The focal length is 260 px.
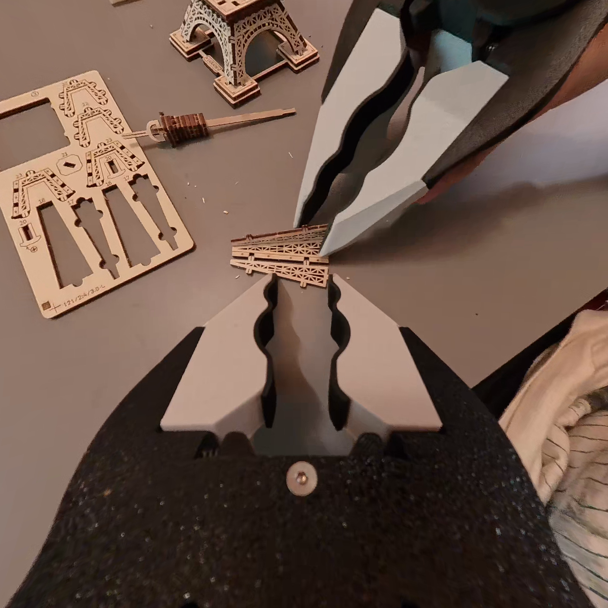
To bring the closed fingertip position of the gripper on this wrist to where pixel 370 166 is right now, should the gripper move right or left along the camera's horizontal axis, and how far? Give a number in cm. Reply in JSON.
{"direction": "right", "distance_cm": 4.6}

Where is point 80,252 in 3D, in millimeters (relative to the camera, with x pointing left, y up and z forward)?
(135, 31, 154)

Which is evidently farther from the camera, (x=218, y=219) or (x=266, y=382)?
(x=218, y=219)

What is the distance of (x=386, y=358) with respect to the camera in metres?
0.08

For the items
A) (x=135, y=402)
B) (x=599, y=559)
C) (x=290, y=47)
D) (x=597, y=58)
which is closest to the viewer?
(x=135, y=402)

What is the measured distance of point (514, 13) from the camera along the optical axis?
86mm

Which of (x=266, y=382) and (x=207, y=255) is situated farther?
(x=207, y=255)

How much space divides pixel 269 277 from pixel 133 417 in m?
0.08

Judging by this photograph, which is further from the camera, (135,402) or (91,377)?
(91,377)

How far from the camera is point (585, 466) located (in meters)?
0.15

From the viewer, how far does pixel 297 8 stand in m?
0.22

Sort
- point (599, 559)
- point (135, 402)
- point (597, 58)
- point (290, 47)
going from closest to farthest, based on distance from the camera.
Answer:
1. point (135, 402)
2. point (597, 58)
3. point (599, 559)
4. point (290, 47)

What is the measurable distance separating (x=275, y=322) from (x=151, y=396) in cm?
8.4

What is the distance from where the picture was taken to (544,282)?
16.2cm

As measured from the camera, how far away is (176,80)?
0.629 ft

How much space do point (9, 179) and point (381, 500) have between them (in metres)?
0.26

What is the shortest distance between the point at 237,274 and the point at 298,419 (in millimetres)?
90

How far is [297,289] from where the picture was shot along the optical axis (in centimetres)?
15.5

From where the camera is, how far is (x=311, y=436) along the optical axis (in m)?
0.13

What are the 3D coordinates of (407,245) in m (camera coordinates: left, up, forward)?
(-0.067, 0.038, 0.165)

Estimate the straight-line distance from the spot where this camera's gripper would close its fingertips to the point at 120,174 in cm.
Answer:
13.9

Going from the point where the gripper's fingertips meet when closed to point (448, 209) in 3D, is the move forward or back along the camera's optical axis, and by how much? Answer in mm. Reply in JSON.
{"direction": "forward", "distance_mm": 20}

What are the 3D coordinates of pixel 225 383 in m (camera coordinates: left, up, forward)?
(0.023, -0.023, 0.074)

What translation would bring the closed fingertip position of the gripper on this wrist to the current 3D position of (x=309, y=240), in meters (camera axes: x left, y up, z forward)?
(-0.004, 0.026, 0.010)

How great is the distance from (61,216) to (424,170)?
8.13 inches

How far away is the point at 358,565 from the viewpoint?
4.0 centimetres

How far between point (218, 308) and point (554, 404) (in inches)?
8.89
